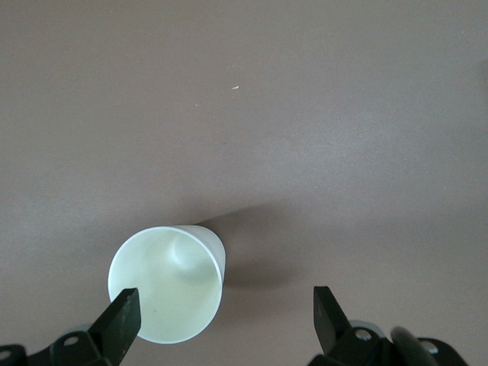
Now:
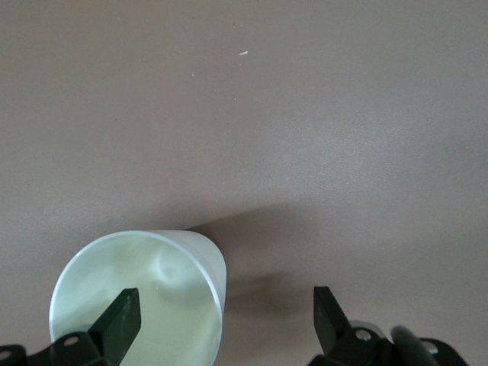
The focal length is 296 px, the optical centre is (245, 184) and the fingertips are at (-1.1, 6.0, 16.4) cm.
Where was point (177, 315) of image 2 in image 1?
[189, 287]
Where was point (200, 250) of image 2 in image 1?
[208, 240]
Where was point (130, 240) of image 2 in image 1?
[153, 234]
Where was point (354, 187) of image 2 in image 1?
[341, 184]
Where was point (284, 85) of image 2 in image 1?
[268, 111]
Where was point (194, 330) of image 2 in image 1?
[203, 297]
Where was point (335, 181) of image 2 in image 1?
[321, 180]
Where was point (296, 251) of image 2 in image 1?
[288, 238]
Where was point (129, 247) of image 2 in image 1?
[153, 237]
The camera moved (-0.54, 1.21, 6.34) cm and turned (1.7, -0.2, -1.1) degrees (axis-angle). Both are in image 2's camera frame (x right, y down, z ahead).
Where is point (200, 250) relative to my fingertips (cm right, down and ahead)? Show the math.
Match in image 1: (208, 240)
Lens distortion: small
With the camera's turn undone = (208, 240) rotated by (-1.7, 0.2, 1.1) degrees = (208, 248)
Disparity in x = 208 - 200 = 8 px, too small to triangulate
Estimated depth: about 15.9 cm
Right of the camera = (x - centre x) * depth / focal length = (200 - 245) * 15.9 / 296 = -2.4 cm
Down from the camera = (y - centre y) * depth / focal length = (250 - 184) * 15.9 / 296 = 3.5 cm
From the fingertips = (right, down, depth) - fingertips = (-2.4, 3.5, 15.9) - (-1.1, 6.0, 16.4) = (-1.3, -2.5, -0.5) cm
Is that point where the fingertips would close? no
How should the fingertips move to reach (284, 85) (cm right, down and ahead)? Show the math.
Match in image 1: (268, 111)
Lens distortion: small
With the camera's turn undone = (268, 111) rotated by (-1.7, 0.2, 1.1) degrees = (270, 121)
Disparity in y = 121 - 85 = 36 px
Pixels from centre = 121 - 184 = -63 px
Depth = (focal length * move down - pixels from centre * move ahead) / disparity = (296 * 1.21 - (-63) * 6.34) / 36 = (358.16 - (-399.42)) / 36 = 757.58 / 36 = 21.0 cm
Right of the camera = (x - centre x) * depth / focal length = (284 - 245) * 21.0 / 296 = 2.8 cm
Down from the camera = (y - centre y) * depth / focal length = (85 - 184) * 21.0 / 296 = -7.0 cm
From the fingertips = (right, down, depth) - fingertips = (2.8, -7.0, 21.0) - (-1.1, 6.0, 16.4) = (3.9, -13.0, 4.6) cm
Is that point where the fingertips would close? no
